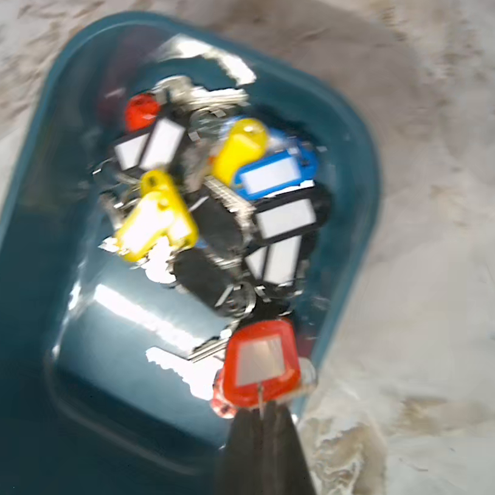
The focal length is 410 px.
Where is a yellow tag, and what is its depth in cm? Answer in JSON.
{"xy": [245, 141], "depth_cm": 22.6}
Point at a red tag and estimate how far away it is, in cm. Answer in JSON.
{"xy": [140, 106], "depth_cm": 24.4}
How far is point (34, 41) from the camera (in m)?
0.258
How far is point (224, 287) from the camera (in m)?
0.246
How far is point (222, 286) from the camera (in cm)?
24.6
